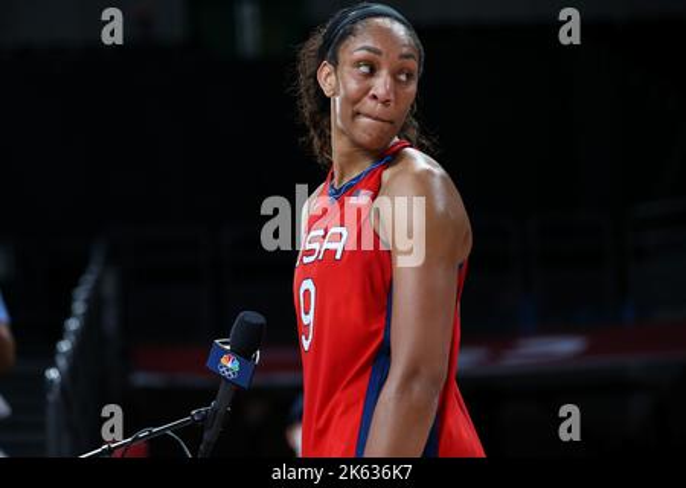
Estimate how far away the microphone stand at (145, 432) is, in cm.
541.4
